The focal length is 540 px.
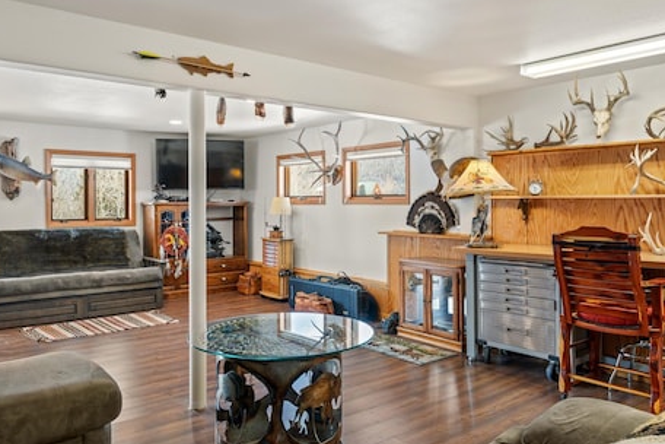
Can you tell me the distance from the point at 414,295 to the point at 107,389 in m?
3.43

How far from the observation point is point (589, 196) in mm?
4432

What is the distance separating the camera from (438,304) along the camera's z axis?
5.20 meters

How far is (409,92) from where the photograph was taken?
4.90 meters

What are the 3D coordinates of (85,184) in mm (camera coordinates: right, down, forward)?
(-3514, -521, 7768)

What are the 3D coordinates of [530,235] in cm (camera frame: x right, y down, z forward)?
(184, 13, 507)

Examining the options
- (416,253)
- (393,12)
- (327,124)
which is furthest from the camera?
(327,124)

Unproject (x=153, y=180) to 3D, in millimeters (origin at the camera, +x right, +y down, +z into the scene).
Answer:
(-2704, -621, 8274)

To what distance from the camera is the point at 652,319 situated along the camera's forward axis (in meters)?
3.32

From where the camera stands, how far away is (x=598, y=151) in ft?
14.9

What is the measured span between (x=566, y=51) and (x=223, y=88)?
95.8 inches

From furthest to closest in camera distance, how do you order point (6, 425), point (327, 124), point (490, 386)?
1. point (327, 124)
2. point (490, 386)
3. point (6, 425)

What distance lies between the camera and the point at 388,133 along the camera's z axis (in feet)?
20.9

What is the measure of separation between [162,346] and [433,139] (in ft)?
11.3

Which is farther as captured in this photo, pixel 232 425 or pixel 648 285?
pixel 648 285

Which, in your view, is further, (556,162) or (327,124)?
(327,124)

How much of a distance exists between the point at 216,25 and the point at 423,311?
3.27 metres

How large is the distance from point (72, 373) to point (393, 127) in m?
4.54

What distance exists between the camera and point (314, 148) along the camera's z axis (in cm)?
754

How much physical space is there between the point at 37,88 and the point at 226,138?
3754 mm

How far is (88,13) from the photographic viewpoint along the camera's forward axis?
3137mm

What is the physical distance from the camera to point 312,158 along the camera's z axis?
24.8 ft

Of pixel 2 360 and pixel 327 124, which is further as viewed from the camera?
pixel 327 124
